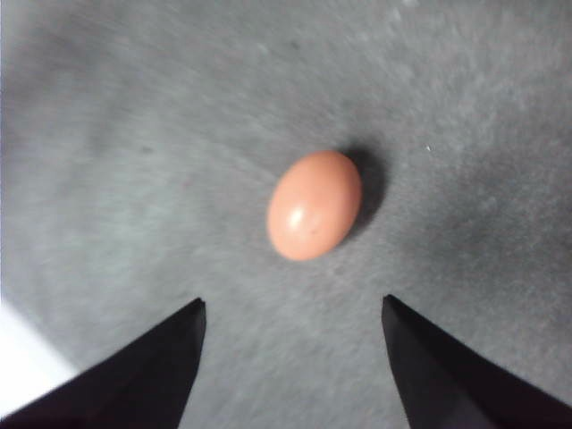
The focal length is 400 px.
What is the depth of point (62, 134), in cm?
31.0
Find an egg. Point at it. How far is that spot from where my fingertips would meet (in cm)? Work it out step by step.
Where the fingertips would meet: pixel (296, 309), depth: about 12.3 cm
Egg: pixel (315, 204), depth: about 19.0 cm
Forward = object depth - fingertip depth = 19.0 - 12.3 = 6.7 cm
Right of the fingertips: about 0.9 cm
Down from the fingertips: about -3.4 cm
Straight-line distance = sqrt(forward^2 + right^2 + down^2) = sqrt(6.7^2 + 0.9^2 + (-3.4)^2) = 7.6 cm
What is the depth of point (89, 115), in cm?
30.1
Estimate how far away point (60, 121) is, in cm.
31.2
